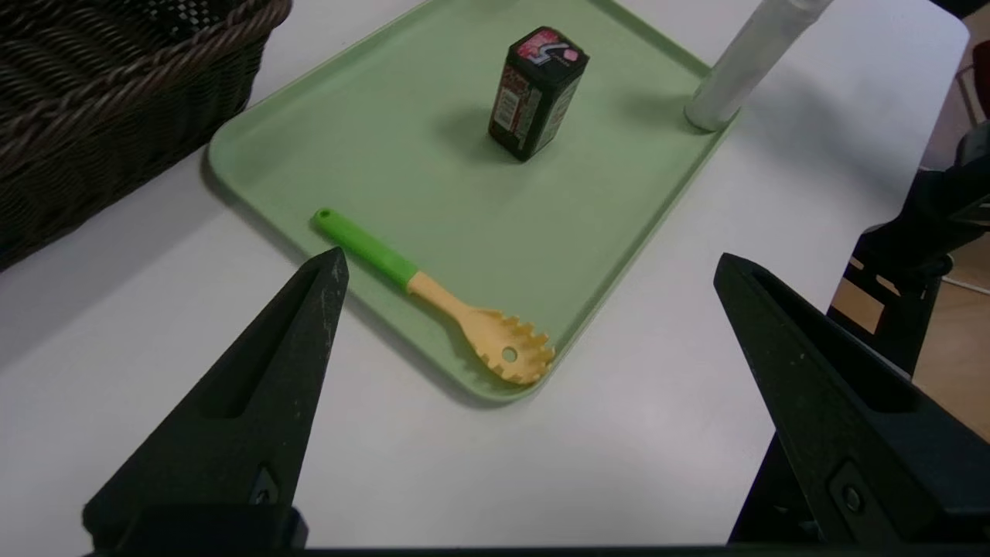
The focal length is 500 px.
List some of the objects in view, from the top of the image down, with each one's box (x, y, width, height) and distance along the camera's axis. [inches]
- brown wicker basket: [0, 0, 291, 270], 8.9 in
- green tray: [208, 0, 516, 402], 14.4 in
- white bottle: [684, 0, 148, 132], 13.5 in
- black box: [489, 26, 100, 135], 12.4 in

